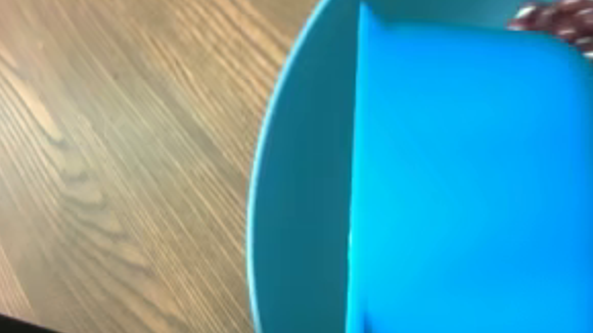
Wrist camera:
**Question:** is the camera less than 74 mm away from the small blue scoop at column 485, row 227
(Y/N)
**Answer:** N

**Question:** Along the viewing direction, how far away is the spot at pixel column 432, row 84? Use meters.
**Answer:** 0.115

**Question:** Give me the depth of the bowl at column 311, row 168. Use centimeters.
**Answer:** 19.3

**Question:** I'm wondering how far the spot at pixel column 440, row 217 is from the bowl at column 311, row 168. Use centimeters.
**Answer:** 9.1

